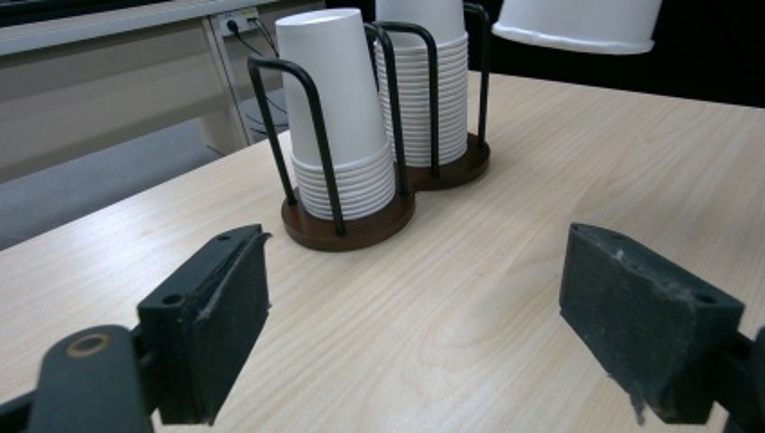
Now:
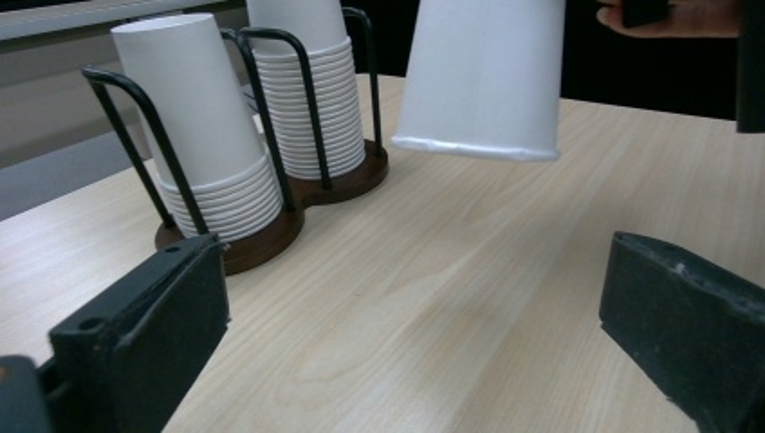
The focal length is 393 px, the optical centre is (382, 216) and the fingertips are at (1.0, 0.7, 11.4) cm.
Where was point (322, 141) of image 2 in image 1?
[437, 129]
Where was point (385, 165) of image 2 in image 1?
[487, 156]
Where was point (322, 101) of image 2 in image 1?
[440, 92]
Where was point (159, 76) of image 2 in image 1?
[316, 65]
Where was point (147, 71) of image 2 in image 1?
[305, 60]
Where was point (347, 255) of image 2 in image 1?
[462, 237]
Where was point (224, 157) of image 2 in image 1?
[357, 141]
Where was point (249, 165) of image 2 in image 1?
[377, 149]
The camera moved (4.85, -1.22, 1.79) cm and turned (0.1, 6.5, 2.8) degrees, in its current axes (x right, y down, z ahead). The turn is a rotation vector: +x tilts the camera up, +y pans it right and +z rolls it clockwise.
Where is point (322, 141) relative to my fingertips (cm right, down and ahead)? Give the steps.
In image 1: (437, 129)
Lens distortion: small
Without the rotation = (437, 129) rotated by (-0.1, -6.5, -2.8) degrees = (388, 129)
Parallax in x = 388 - 322 = 66 px
Pixels from centre = 388 - 382 = 6 px
Depth = (focal length × move right - pixels from centre × move ahead) / parallax = (393 × 4.85 - 6 × 1.79) / 66 = (1906.05 - 10.74) / 66 = 1895.31 / 66 = 28.7 cm
Right of the camera = (x - centre x) × depth / focal length = (322 - 382) × 28.7 / 393 = -4.4 cm
Down from the camera = (y - centre y) × depth / focal length = (141 - 216) × 28.7 / 393 = -5.5 cm
Offset = (right, down, depth) - fingertips = (-4.4, -5.5, 28.7) - (1.0, 0.7, 11.4) = (-5.4, -6.2, 17.3) cm
Would the fingertips close on that exact spot? no
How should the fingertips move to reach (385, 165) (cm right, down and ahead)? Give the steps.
In image 1: (487, 156)
Lens distortion: small
Without the rotation = (487, 156) rotated by (-0.1, -6.5, -2.8) degrees = (438, 154)
Parallax in x = 438 - 385 = 53 px
Pixels from centre = 438 - 382 = 56 px
Depth = (focal length × move right - pixels from centre × move ahead) / parallax = (393 × 4.85 - 56 × 1.79) / 53 = (1906.05 - 100.24) / 53 = 1805.81 / 53 = 34.1 cm
Right of the camera = (x - centre x) × depth / focal length = (385 - 382) × 34.1 / 393 = 0.3 cm
Down from the camera = (y - centre y) × depth / focal length = (165 - 216) × 34.1 / 393 = -4.4 cm
Offset = (right, down, depth) - fingertips = (0.3, -4.4, 34.1) - (1.0, 0.7, 11.4) = (-0.7, -5.1, 22.7) cm
Would the fingertips close on that exact spot? no
